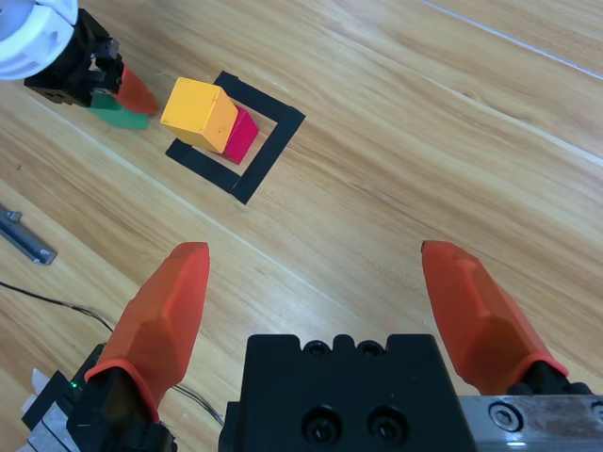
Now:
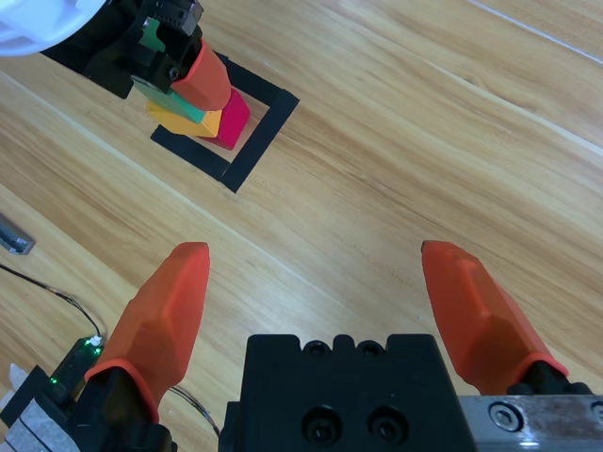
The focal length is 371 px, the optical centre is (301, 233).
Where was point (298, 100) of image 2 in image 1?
[304, 116]
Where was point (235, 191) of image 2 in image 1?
[245, 203]
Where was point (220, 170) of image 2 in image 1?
[231, 183]
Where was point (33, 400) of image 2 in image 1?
[54, 404]
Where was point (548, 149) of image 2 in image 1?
[545, 158]
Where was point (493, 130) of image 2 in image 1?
[491, 141]
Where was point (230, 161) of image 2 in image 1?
[240, 174]
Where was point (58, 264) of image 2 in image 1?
[79, 273]
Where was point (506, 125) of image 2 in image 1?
[503, 136]
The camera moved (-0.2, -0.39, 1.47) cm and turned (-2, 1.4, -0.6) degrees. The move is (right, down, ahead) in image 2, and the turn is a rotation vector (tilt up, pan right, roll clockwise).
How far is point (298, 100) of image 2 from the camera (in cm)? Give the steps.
Same point in image 1: (304, 116)
Lens distortion: small
With the camera's turn undone = (304, 116) rotated by (2, -1.4, 0.6) degrees = (296, 102)
Shift in x = 296 - 298 = -2 px, too small to triangulate
Depth ≈ 33.1 cm
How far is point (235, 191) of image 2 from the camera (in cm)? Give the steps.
Same point in image 1: (245, 203)
Lens distortion: small
With the camera's turn undone = (245, 203) rotated by (2, -1.4, 0.6) degrees = (236, 189)
Shift in y = 189 - 191 = -2 px, too small to triangulate
Depth ≈ 32.7 cm
